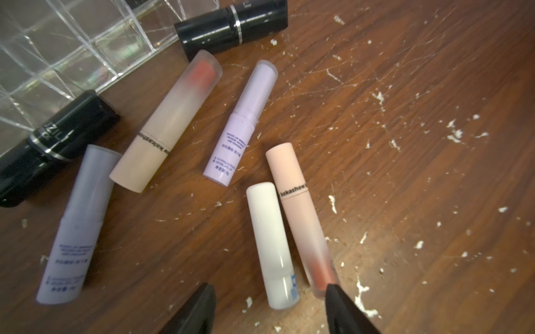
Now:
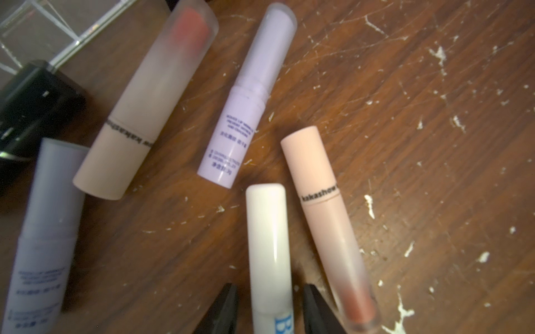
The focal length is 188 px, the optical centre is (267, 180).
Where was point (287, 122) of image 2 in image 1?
[270, 140]
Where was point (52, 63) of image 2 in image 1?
[96, 91]
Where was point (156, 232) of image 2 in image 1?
[166, 221]
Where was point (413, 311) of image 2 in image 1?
[368, 287]
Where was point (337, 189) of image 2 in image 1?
[305, 187]
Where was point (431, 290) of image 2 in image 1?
[382, 270]
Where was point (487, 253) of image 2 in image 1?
[422, 241]
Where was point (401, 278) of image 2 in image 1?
[357, 260]
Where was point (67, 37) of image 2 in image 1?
[109, 73]
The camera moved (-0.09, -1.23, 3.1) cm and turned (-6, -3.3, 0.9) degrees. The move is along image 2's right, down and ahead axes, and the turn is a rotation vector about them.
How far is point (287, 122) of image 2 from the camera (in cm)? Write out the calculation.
Match in image 1: (270, 140)
Lens distortion: small
With the camera's turn undone = (270, 140) rotated by (6, 3.3, -0.9) degrees = (280, 119)
Disparity in x = 280 - 287 = -7 px, too small to triangulate
Depth ≈ 10.1 cm
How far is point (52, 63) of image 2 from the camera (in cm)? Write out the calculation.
Match in image 1: (96, 91)
Lens distortion: small, but non-square pixels can throw off triangulation
Depth ≈ 9.3 cm
